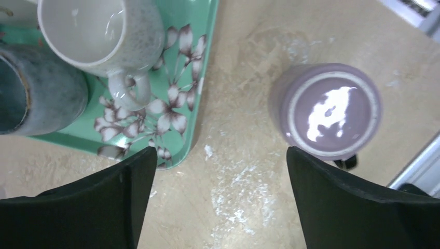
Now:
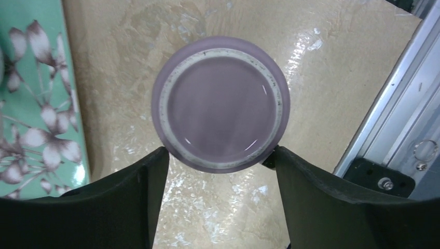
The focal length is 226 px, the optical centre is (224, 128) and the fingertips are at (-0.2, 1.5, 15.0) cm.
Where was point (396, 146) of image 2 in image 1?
out of view
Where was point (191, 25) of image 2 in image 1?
[298, 48]
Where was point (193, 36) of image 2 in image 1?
[298, 57]
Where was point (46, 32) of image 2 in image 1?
[193, 33]
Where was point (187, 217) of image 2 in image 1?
[249, 198]
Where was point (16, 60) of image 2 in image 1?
[166, 48]
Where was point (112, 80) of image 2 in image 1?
[227, 76]
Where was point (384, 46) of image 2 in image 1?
out of view
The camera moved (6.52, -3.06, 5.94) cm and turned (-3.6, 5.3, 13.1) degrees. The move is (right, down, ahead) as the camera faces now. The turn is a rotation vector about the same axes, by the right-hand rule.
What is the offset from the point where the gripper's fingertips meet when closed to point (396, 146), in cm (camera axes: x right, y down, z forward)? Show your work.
Match in image 1: out of view, so can't triangulate
Estimated depth ≈ 22.7 cm
Right of the camera ≈ 17.6 cm
Down from the camera ≈ 1.8 cm
From the fingertips = (right, down, depth) − fingertips = (17.6, 1.8, 22.7) − (-0.2, 1.5, 15.0) = (17.8, 0.3, 7.7) cm
Is that point where the fingertips would close? no
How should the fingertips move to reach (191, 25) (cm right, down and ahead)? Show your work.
Match in image 1: (298, 48)
Lens distortion: small
Without the rotation = (298, 48) rotated by (3.6, -5.3, -13.1) degrees = (256, 21)
Disparity in x = 256 − 191 = 65 px
Pixels from centre = 256 − 224 = 32 px
Depth = (focal length × move right − pixels from centre × move ahead) / disparity = (226 × 6.52 − 32 × 5.94) / 65 = (1473.52 − 190.08) / 65 = 1283.44 / 65 = 19.7 cm
Right of the camera = (x − centre x) × depth / focal length = (191 − 224) × 19.7 / 226 = -2.9 cm
Down from the camera = (y − centre y) × depth / focal length = (25 − 128) × 19.7 / 226 = -9.0 cm
From the fingertips = (right, down, depth) − fingertips = (-2.9, -9.0, 19.7) − (-0.2, 1.5, 15.0) = (-2.7, -10.5, 4.7) cm
Is that point where the fingertips would close? no
